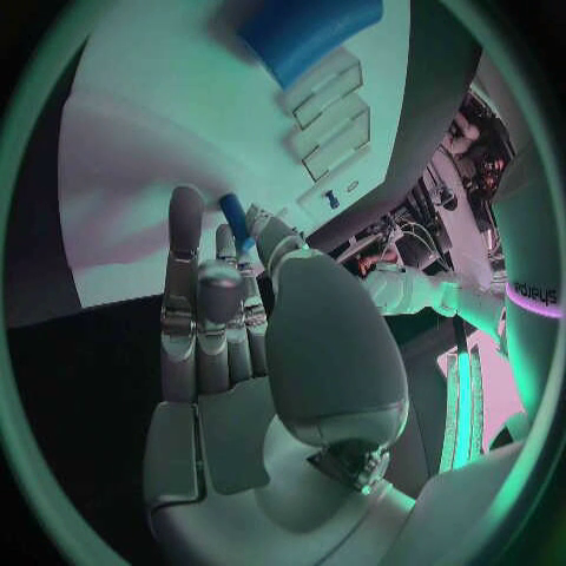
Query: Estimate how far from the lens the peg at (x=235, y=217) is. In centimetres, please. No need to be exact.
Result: 12 centimeters.
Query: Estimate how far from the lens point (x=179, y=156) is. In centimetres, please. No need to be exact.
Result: 8 centimeters.
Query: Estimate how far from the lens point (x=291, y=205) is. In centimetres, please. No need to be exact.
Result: 20 centimeters.
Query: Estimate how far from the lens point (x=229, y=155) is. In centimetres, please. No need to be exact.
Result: 10 centimeters.
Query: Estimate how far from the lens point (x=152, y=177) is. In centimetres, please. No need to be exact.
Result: 7 centimeters.
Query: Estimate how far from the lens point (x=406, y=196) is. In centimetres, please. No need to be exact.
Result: 49 centimeters.
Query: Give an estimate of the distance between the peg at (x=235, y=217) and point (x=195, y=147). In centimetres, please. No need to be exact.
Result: 5 centimeters.
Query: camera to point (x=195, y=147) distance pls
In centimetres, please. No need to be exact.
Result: 8 centimeters.
